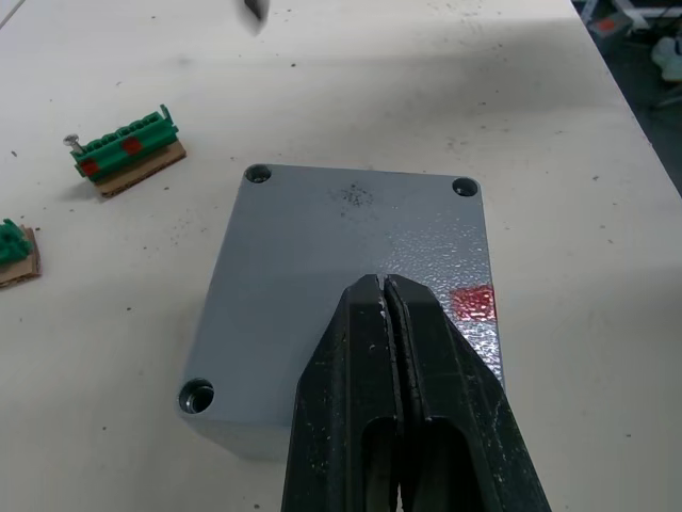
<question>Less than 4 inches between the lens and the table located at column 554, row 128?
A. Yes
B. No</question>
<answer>B</answer>
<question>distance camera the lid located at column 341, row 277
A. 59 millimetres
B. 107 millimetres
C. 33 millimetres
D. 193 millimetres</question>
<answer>B</answer>
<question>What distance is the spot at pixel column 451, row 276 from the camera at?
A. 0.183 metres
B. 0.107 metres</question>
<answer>B</answer>
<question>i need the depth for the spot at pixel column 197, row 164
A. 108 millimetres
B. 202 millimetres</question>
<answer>B</answer>
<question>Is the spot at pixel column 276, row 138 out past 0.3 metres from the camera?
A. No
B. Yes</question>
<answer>A</answer>
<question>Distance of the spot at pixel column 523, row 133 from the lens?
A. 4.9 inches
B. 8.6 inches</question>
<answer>B</answer>
